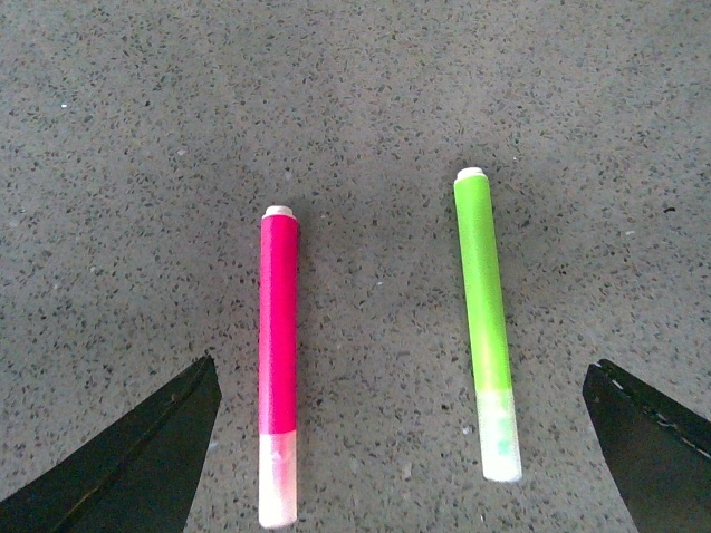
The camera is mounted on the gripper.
If I'm looking through this camera, how far away is the pink pen at 279,356?
A: 106 mm
B: 180 mm
-> B
Range to pixel 319,294?
A: 321 mm
B: 196 mm
-> B
Which is at less depth: pixel 263,429 or pixel 67,234?
A: pixel 67,234
B: pixel 263,429
-> B
I'm trying to figure out how much farther back pixel 359,262 is than pixel 630,438. Any idea?
A: 456 mm
B: 907 mm
C: 229 mm
D: 115 mm
-> D
Camera distance of pixel 647,86?
A: 440 mm
B: 213 mm
-> B
Work out how far pixel 647,86 is from the pink pen at 279,356.
A: 71 mm
B: 214 mm
C: 123 mm
-> B
Estimate the distance between the camera and pixel 421,233.
A: 284 mm
B: 201 mm
C: 570 mm
D: 403 mm
-> B
